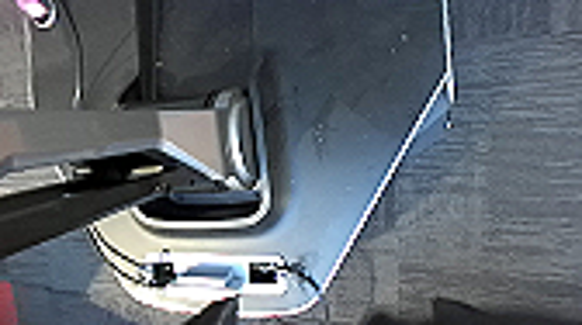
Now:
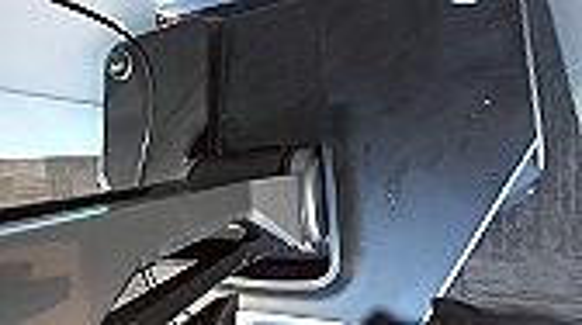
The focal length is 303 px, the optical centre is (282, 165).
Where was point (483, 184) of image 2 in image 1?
[399, 119]
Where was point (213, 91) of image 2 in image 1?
[144, 38]
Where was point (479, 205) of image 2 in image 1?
[396, 138]
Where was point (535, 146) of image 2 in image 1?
[445, 81]
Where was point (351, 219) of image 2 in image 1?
[282, 159]
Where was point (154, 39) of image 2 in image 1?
out of view
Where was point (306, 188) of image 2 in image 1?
[230, 125]
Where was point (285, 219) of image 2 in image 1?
[203, 152]
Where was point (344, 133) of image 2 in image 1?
[274, 74]
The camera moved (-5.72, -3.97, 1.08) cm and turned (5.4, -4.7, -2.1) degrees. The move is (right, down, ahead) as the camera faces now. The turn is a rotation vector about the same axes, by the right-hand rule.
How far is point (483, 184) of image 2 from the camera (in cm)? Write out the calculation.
Match in image 1: (399, 119)
Lens distortion: small
With the camera's turn undone = (399, 119) rotated by (-5.4, 4.7, 2.1) degrees = (428, 152)
Shift in x = 428 - 483 = -55 px
Pixels from centre = 428 - 282 = 146 px
Depth = (focal length * move right - pixels from centre * move ahead) / shift = (303 * (-5.72) - 146 * 1.08) / (-55) = (-1733.16 - 157.68) / (-55) = -1890.84 / (-55) = 34.4 cm
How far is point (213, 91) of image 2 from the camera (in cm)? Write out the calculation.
Match in image 1: (144, 38)
Lens distortion: small
With the camera's turn undone = (144, 38) rotated by (-5.4, 4.7, 2.1) degrees = (181, 70)
Shift in x = 181 - 213 = -32 px
Pixels from centre = 181 - 282 = -101 px
Depth = (focal length * move right - pixels from centre * move ahead) / shift = (303 * (-5.72) - (-101) * 1.08) / (-32) = (-1733.16 - (-109.08)) / (-32) = -1624.08 / (-32) = 50.8 cm
